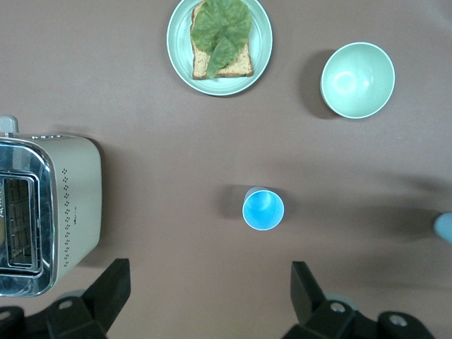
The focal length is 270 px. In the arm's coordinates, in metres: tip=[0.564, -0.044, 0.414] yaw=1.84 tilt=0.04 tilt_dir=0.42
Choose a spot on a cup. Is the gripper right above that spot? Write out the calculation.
Cup: at (263, 211)
Spot straight below the gripper: (222, 176)
Error right in the picture ~ 0.084 m
Error up in the picture ~ -0.074 m
Picture right, in the arm's axes = (cos(yaw), sin(yaw)) = (cos(1.84), sin(1.84)) = (-0.266, 0.964)
Picture up, in the arm's axes = (-sin(yaw), cos(yaw)) = (-0.964, -0.266)
Move = error right * picture right + error up * picture up = 0.084 * (-0.266, 0.964) + (-0.074) * (-0.964, -0.266) = (0.049, 0.101) m
Goal = tip + move = (0.564, -0.044) + (0.049, 0.101) = (0.613, 0.057) m
Length of the move = sqrt(0.049**2 + 0.101**2) = 0.112 m
Lined up (within 0.02 m)? 0.112 >= 0.02, so no
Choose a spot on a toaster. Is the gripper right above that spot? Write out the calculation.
Toaster: at (51, 176)
Spot straight below the gripper: (222, 176)
Error right in the picture ~ -0.249 m
Error up in the picture ~ 0.031 m
Picture right, in the arm's axes = (cos(yaw), sin(yaw)) = (cos(1.84), sin(1.84)) = (-0.266, 0.964)
Picture up, in the arm's axes = (-sin(yaw), cos(yaw)) = (-0.964, -0.266)
Move = error right * picture right + error up * picture up = -0.249 * (-0.266, 0.964) + 0.031 * (-0.964, -0.266) = (0.036, -0.248) m
Goal = tip + move = (0.564, -0.044) + (0.036, -0.248) = (0.600, -0.292) m
Length of the move = sqrt(0.036**2 + (-0.248)**2) = 0.251 m
Lined up (within 0.02 m)? 0.251 >= 0.02, so no
